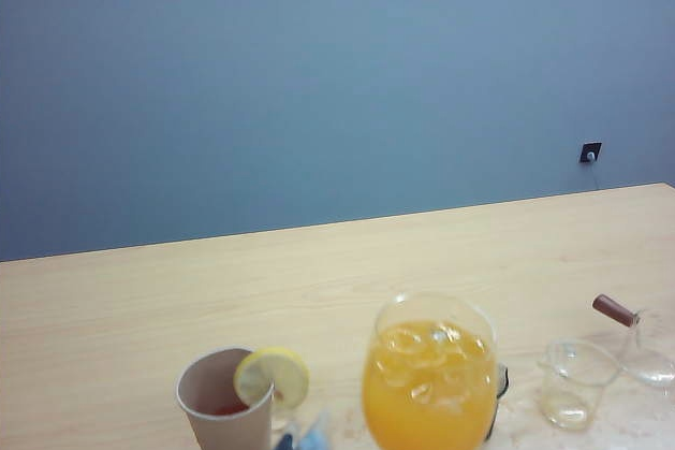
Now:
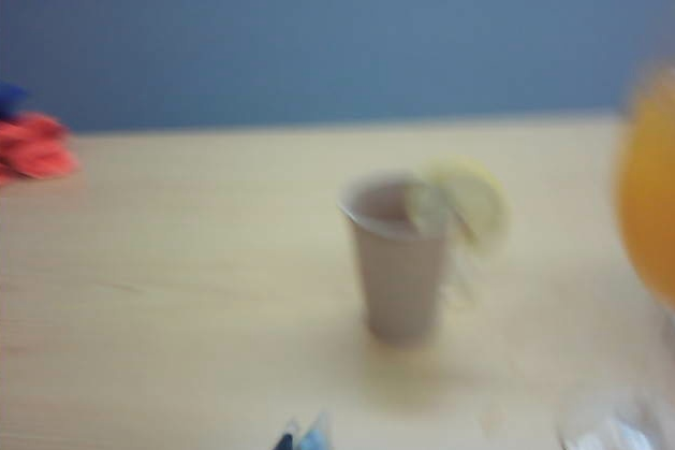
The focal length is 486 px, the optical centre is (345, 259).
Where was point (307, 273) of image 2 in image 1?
[151, 422]
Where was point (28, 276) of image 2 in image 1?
out of view
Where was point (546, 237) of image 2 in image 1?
[353, 345]
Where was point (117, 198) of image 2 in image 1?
out of view
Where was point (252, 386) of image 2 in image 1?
out of view
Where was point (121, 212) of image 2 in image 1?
out of view
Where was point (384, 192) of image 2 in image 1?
[211, 362]
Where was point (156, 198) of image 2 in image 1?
out of view
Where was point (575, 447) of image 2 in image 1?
out of view
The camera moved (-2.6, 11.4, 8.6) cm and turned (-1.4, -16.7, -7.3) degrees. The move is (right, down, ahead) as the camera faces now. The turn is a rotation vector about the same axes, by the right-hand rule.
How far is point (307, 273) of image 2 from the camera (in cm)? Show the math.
Match in image 1: (151, 422)
Lens distortion: small
Without the rotation = (151, 422) rotated by (1.4, 16.7, 7.3) degrees = (286, 382)
Disparity in y = 382 - 273 = 109 px
Pixels from centre = 382 - 259 = 123 px
Depth = (focal length * move down - pixels from centre * move ahead) / disparity = (486 * 11.4 - 123 * 8.6) / 109 = (5540.4 - 1057.8) / 109 = 4482.6 / 109 = 41.1 cm
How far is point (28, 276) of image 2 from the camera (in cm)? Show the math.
Match in image 1: out of view, so can't triangulate
Depth ≈ 43.1 cm
